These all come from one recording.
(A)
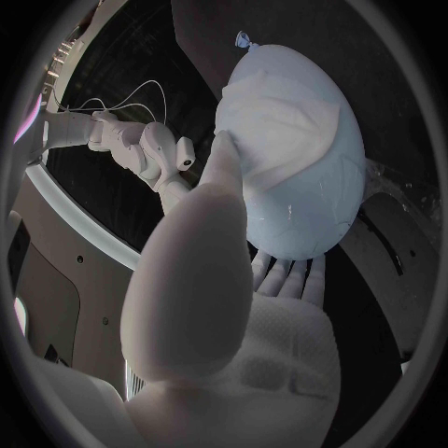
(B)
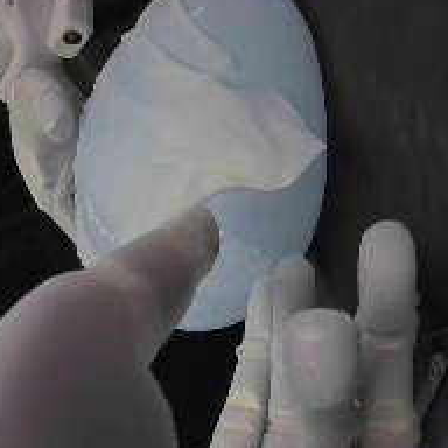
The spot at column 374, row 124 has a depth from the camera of 0.16 metres.
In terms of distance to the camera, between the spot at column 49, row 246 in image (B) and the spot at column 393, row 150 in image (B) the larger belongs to the spot at column 49, row 246 in image (B).
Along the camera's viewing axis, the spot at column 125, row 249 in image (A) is 1.26 metres out.
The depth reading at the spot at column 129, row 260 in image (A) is 1.26 metres.
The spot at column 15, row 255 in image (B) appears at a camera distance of 1.05 metres.
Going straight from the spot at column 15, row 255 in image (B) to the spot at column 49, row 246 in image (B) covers 0.17 metres.
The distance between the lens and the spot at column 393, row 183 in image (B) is 0.15 metres.
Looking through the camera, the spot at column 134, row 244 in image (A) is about 1.37 metres away.
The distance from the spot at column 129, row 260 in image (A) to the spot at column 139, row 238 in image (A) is 0.25 metres.
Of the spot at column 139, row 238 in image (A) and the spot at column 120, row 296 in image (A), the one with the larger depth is the spot at column 139, row 238 in image (A).
